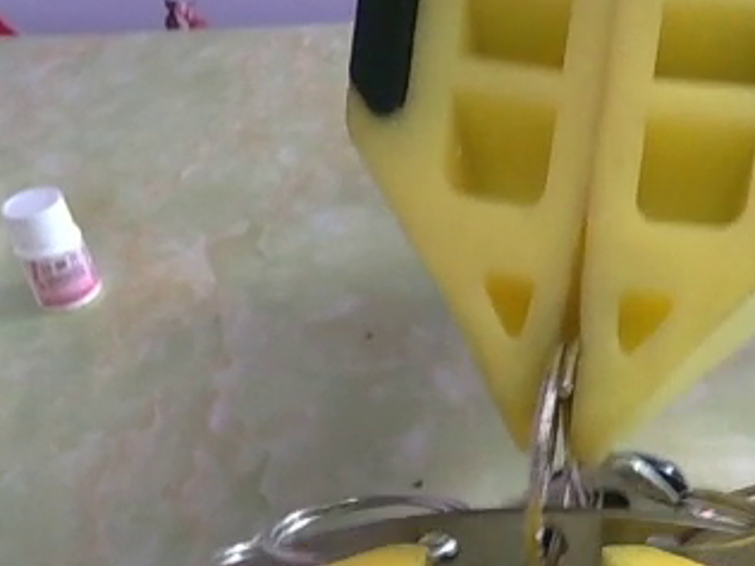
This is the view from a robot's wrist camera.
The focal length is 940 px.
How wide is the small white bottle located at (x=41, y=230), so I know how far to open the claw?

2.8 centimeters.

